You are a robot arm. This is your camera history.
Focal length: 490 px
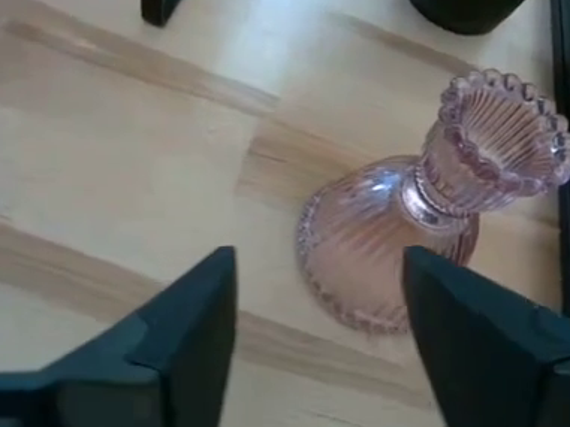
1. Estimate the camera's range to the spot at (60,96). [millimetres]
202 mm
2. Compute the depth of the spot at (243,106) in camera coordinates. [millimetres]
220 mm
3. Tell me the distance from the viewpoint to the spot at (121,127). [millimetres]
202 mm
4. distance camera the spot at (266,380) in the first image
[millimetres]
171 mm
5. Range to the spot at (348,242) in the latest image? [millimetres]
167 mm
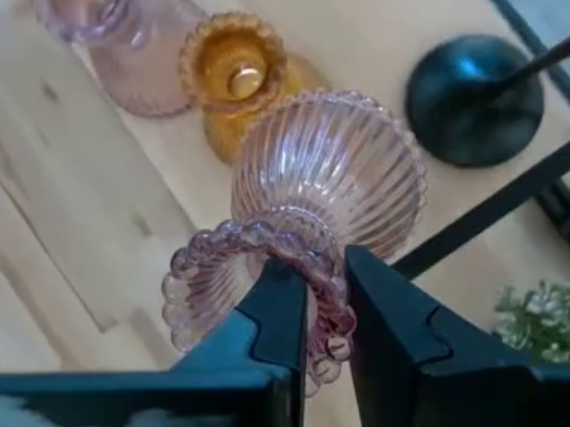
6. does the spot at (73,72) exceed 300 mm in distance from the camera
Yep
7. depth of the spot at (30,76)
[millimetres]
420 mm
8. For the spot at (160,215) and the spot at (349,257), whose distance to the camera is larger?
The spot at (160,215)
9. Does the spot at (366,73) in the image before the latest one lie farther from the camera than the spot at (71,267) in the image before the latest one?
Yep
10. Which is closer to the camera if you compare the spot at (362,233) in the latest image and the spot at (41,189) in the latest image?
The spot at (362,233) in the latest image
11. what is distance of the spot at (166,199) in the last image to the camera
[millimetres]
414 mm
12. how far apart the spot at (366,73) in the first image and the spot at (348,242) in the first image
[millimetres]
114 mm
